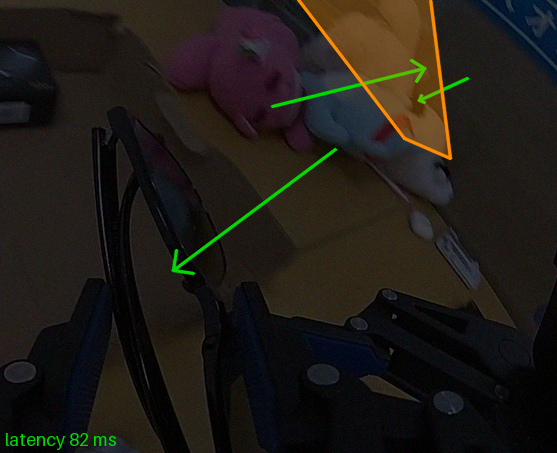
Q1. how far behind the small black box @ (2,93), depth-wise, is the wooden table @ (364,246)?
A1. Roughly 26.2cm

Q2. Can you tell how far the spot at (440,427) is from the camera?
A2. Roughly 7.0cm

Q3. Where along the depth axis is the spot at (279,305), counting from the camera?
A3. Roughly 40.8cm

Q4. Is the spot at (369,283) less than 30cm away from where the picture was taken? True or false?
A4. False

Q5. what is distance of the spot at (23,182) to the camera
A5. Roughly 31.0cm

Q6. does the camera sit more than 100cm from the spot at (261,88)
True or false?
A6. False

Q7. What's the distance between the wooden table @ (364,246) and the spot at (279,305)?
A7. Roughly 19.1cm

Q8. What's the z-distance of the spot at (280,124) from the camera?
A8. Roughly 55.5cm

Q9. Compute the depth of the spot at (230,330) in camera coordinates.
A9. Roughly 11.7cm

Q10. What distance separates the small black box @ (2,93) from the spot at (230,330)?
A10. Roughly 31.3cm

